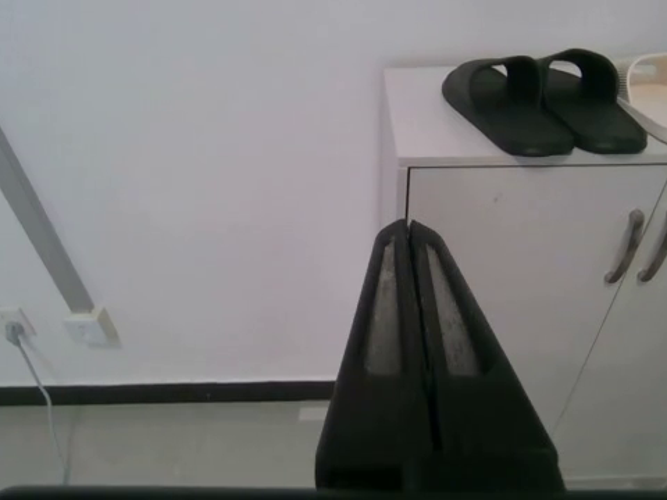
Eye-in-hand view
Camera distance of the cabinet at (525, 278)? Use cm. It's roughly 42.3 cm from the lens.
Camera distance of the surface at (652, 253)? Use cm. It's roughly 40.2 cm from the lens.
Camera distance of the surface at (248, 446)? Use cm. It's roughly 88.3 cm from the lens.
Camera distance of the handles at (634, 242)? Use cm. It's roughly 38.7 cm from the lens.
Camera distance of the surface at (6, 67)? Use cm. It's roughly 57.4 cm from the lens.
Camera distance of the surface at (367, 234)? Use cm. It's roughly 69.4 cm from the lens.
